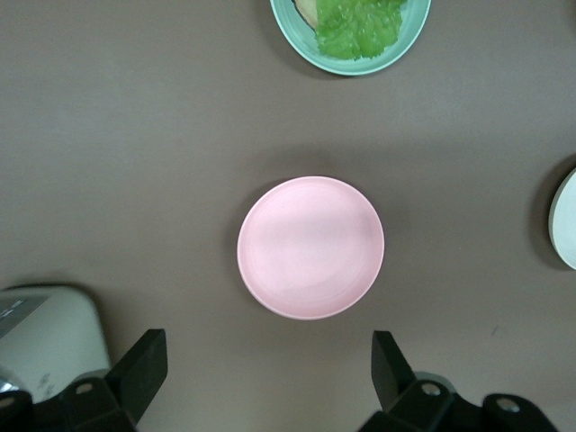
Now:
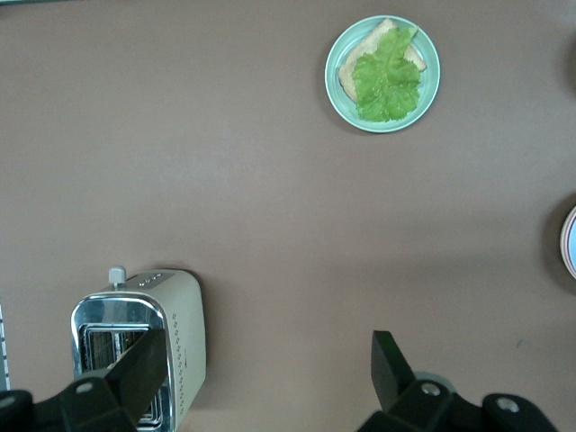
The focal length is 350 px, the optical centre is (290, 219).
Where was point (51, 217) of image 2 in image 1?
out of view
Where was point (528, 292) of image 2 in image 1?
[510, 275]
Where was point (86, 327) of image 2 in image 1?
out of view
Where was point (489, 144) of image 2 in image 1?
[482, 95]
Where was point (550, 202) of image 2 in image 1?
[542, 169]
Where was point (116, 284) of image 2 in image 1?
out of view
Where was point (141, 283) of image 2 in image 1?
out of view
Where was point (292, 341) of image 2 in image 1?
[234, 361]
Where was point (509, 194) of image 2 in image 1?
[500, 161]
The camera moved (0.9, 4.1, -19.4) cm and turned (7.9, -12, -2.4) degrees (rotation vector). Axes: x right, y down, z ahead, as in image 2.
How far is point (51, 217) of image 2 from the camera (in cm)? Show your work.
In image 1: out of view, so can't triangulate
Depth by eye ≈ 69.5 cm
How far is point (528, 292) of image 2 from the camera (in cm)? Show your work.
In image 1: (510, 275)
Lens distortion: small
Without the rotation = (510, 275) rotated by (-7.9, 12, 2.4) degrees = (637, 355)
Shift in x = 637 − 528 = 109 px
Pixels from centre = 637 − 290 = 347 px
Depth = (focal length × move right − pixels from centre × move ahead) ÷ shift = (350 × 0.9 − 347 × (-19.4)) ÷ 109 = (315 − (-6731.8)) ÷ 109 = 7046.8 ÷ 109 = 64.6 cm
